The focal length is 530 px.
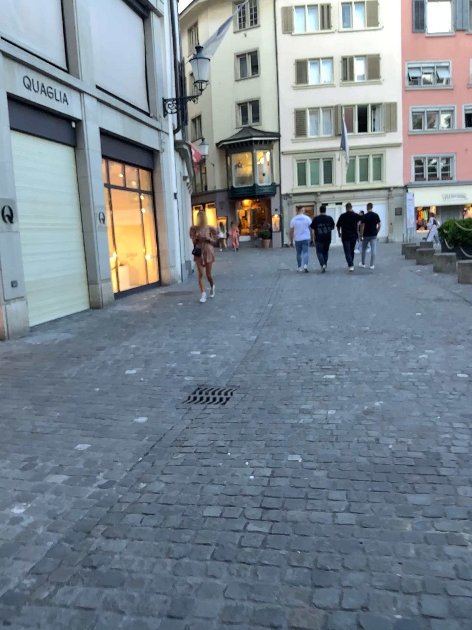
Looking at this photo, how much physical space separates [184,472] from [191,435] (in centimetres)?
54

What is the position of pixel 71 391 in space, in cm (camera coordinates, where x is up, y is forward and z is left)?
(-69, 439, 137)

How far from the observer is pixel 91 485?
9.07ft

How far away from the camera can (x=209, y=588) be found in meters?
1.88

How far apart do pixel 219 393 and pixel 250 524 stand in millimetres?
1994

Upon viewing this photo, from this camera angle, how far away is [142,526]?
2.34m

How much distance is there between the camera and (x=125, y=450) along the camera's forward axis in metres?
3.19

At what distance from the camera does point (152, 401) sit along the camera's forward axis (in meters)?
4.12

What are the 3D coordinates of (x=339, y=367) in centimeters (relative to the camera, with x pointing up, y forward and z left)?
(-53, 478, -95)

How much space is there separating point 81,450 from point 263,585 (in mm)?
1697

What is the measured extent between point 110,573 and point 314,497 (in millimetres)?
969

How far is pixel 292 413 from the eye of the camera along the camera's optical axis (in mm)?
3662

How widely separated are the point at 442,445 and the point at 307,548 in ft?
4.12

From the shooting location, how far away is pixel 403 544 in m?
2.06

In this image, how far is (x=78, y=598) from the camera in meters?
1.89

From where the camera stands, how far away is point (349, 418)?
3465mm

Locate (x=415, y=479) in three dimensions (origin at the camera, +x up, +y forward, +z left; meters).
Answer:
(-0.84, 2.56, -0.88)
